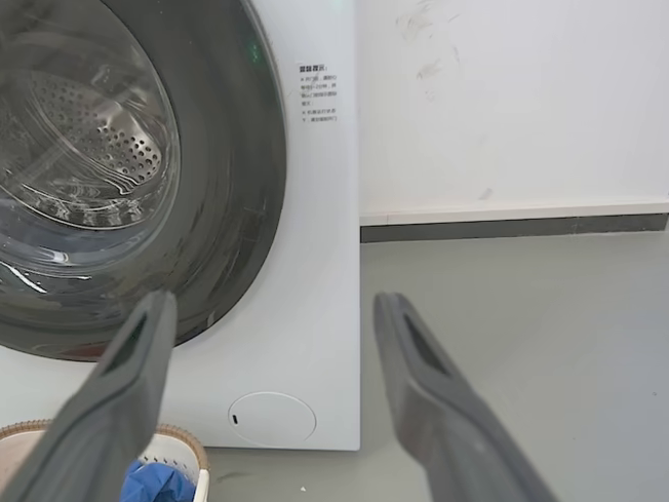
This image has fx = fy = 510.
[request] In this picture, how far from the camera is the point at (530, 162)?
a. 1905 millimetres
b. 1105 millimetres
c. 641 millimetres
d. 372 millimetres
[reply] b.
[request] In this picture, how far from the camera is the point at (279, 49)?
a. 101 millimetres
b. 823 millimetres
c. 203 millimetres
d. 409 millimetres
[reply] d.
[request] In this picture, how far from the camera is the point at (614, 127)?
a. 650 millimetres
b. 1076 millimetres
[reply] b.
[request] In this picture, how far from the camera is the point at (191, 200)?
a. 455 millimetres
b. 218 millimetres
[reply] a.
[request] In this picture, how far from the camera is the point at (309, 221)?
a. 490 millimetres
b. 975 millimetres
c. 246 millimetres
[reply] a.
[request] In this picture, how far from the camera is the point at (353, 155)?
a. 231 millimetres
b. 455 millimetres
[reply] b.
